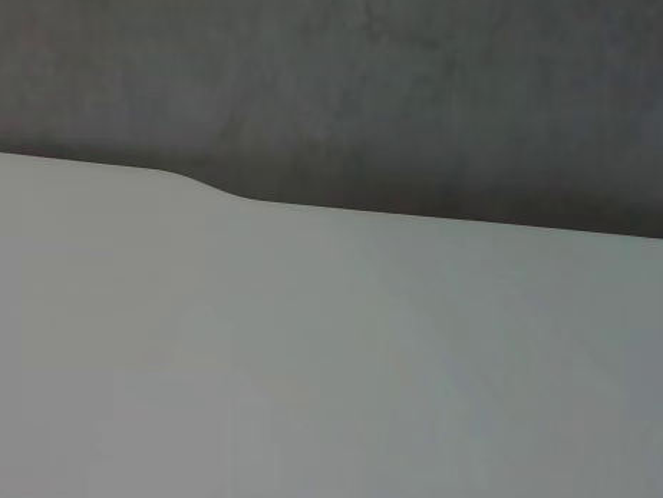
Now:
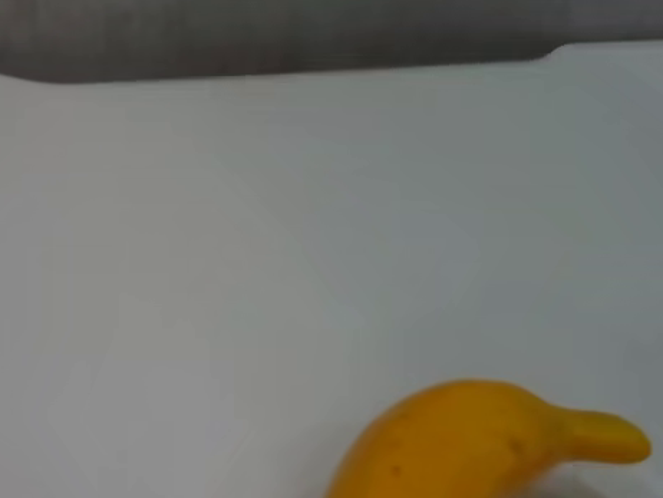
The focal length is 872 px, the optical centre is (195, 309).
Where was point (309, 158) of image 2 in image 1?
[466, 311]
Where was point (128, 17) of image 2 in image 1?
[317, 148]
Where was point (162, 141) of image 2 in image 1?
[340, 273]
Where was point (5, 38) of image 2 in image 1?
[209, 149]
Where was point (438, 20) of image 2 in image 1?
[587, 188]
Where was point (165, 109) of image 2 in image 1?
[343, 242]
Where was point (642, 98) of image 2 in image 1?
out of view
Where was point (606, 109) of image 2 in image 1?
out of view
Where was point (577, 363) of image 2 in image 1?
out of view
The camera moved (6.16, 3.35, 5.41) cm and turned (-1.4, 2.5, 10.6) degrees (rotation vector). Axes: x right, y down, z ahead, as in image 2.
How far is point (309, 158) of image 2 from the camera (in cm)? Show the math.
In image 1: (466, 311)
Lens distortion: small
Without the rotation = (466, 311) rotated by (1.4, -2.5, -10.6) degrees = (419, 244)
Shift in x = 419 - 309 = 110 px
Pixels from centre = 419 - 195 = 224 px
Depth = (focal length * move right - pixels from centre * move ahead) / shift = (872 * 6.16 - 224 * 5.41) / 110 = (5371.52 - 1211.84) / 110 = 4159.68 / 110 = 37.8 cm
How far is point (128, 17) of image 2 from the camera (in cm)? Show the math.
In image 1: (317, 148)
Lens distortion: small
Without the rotation = (317, 148) rotated by (1.4, -2.5, -10.6) degrees = (246, 110)
Shift in x = 246 - 128 = 118 px
Pixels from centre = 246 - 195 = 51 px
Depth = (focal length * move right - pixels from centre * move ahead) / shift = (872 * 6.16 - 51 * 5.41) / 118 = (5371.52 - 275.91) / 118 = 5095.61 / 118 = 43.2 cm
